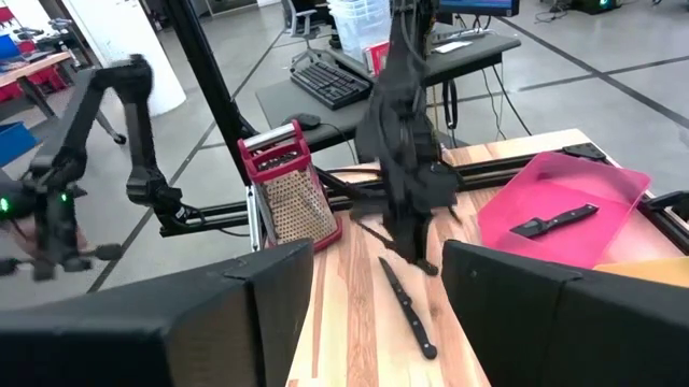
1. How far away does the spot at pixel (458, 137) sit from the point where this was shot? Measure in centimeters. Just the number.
262.2
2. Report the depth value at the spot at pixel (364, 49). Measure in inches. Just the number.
40.3
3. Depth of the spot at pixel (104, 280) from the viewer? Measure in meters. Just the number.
2.118
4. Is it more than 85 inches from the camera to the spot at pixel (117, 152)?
Yes
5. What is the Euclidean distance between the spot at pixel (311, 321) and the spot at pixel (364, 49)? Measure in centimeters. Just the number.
78.6
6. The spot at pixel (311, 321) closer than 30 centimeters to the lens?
No
